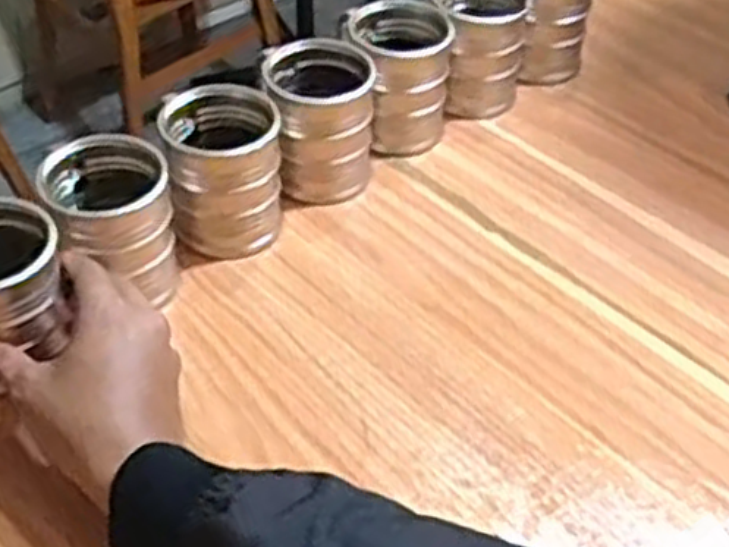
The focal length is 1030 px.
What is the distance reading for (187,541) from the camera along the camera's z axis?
0.453 metres

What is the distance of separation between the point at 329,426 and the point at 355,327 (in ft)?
0.258

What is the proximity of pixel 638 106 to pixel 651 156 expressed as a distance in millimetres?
65

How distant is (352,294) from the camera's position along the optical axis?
0.667 metres

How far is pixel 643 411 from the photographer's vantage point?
60.5cm

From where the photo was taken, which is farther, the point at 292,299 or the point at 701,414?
the point at 292,299

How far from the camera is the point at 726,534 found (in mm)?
541

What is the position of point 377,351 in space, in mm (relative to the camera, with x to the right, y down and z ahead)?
(8, 48, 634)

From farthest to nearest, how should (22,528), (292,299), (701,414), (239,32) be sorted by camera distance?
(239,32), (292,299), (701,414), (22,528)

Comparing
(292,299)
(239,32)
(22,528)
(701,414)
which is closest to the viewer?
(22,528)

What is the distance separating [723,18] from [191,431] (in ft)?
2.084

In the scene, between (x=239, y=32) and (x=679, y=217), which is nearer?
(x=679, y=217)

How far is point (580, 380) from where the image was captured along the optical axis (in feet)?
2.033

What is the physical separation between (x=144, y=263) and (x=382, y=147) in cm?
21.5

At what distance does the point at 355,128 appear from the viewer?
0.727 metres

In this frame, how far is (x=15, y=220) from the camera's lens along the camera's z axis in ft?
1.970

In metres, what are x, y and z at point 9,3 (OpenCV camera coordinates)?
(-0.818, -0.621, 2.430)

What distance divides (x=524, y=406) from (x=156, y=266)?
0.250 meters

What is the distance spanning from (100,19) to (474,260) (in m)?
1.896

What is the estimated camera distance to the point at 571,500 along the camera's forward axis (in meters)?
0.553

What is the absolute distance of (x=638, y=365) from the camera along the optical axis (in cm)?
62.9

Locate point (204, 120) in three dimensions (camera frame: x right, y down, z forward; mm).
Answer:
(-107, -102, 701)
